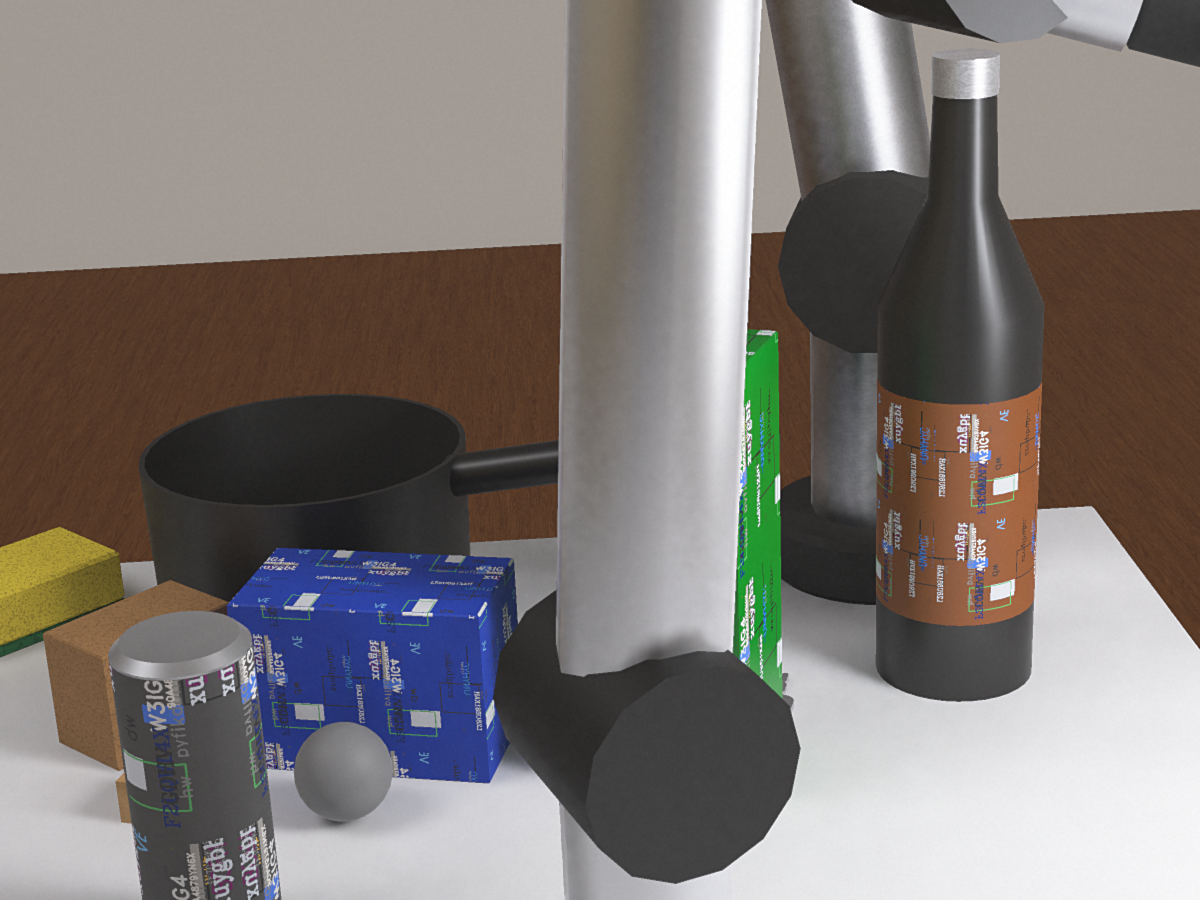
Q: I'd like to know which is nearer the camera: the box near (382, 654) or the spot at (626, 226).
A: the spot at (626, 226)
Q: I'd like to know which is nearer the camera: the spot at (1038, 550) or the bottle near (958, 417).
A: the bottle near (958, 417)
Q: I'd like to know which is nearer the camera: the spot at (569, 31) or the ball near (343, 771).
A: the spot at (569, 31)
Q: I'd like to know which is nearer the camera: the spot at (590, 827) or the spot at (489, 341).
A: the spot at (590, 827)
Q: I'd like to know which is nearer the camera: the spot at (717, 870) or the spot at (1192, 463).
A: the spot at (717, 870)
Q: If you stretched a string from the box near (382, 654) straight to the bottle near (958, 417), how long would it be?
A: roughly 0.280m
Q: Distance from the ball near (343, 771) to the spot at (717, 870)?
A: roughly 0.263m
